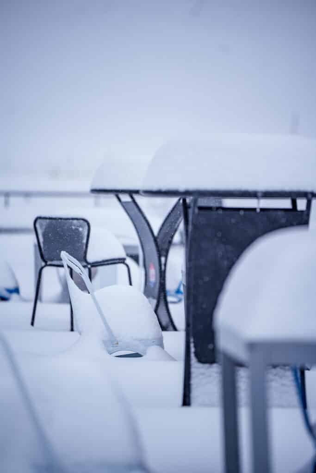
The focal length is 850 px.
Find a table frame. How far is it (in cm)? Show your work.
Location: (220, 264)
Opposite edges: (184, 404), (247, 196)
Size in the image = sqrt((247 - 184)^2 + (404 - 196)^2) = 217 px
Real size ≈ 91.2 cm
Distance = focal length * real size / size in the image = 850 * 91.2 / 217 = 357.2 cm
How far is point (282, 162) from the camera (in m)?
3.452
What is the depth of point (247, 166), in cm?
343.1
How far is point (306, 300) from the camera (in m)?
2.729
